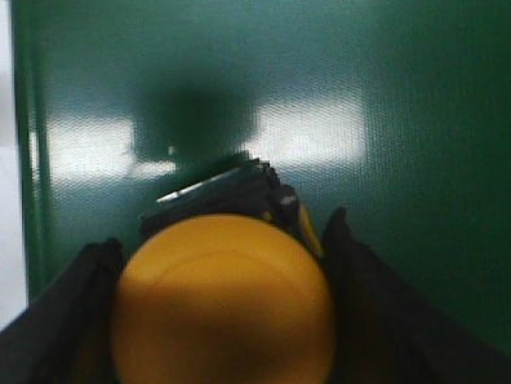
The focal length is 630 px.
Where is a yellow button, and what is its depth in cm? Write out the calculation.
Location: (225, 338)
Opposite edges: (112, 328), (333, 328)
Size in the image = 333 - 112 = 221 px
Physical size ~ 3.8 cm
Depth = focal length * physical size / size in the image = 630 * 3.8 / 221 = 10.8 cm
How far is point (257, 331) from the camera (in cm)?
10.6
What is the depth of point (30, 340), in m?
0.08
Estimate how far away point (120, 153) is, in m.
0.21
